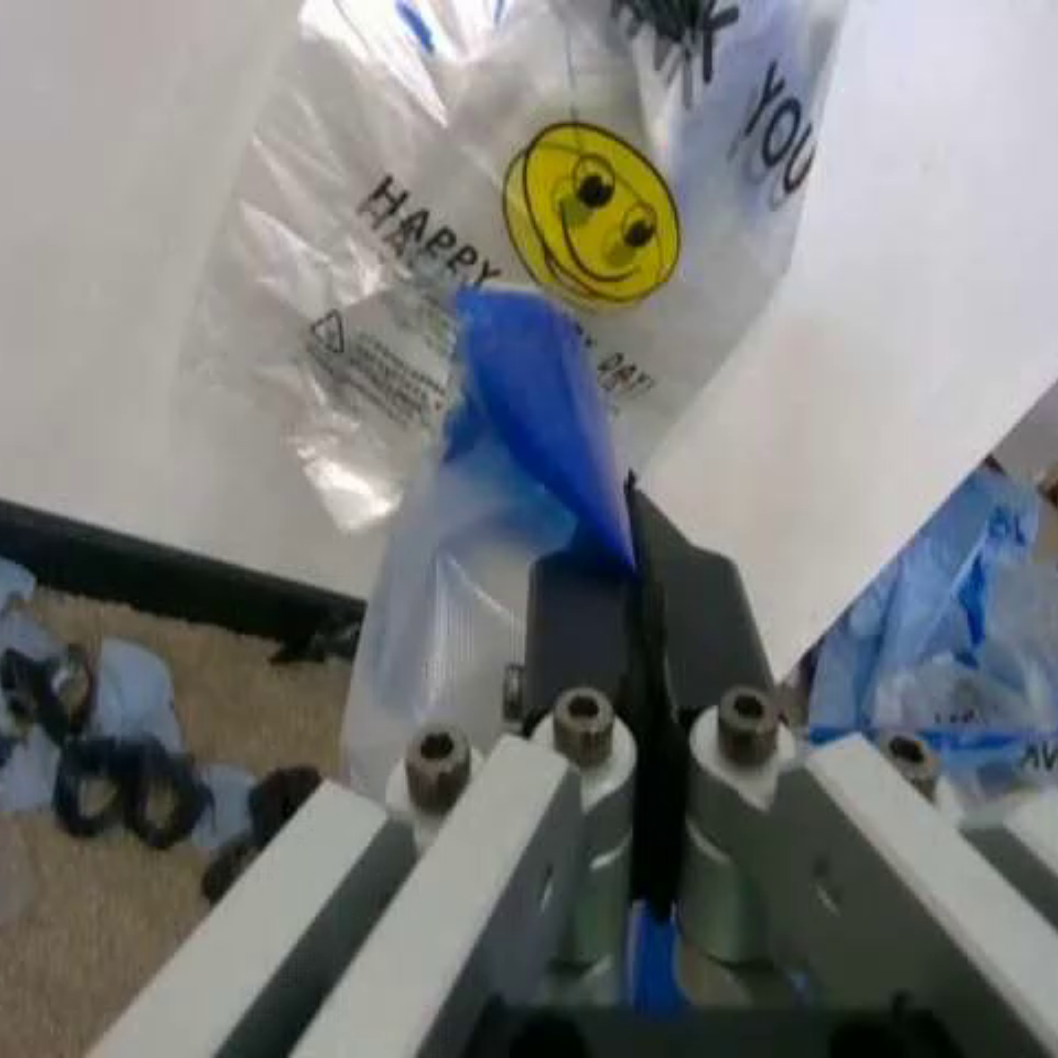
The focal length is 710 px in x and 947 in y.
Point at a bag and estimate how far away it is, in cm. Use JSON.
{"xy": [602, 155], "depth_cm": 35.3}
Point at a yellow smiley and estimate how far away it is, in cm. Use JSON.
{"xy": [589, 208], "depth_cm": 36.4}
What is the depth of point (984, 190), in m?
0.51
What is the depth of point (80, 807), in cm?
42.7
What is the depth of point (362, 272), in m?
0.36
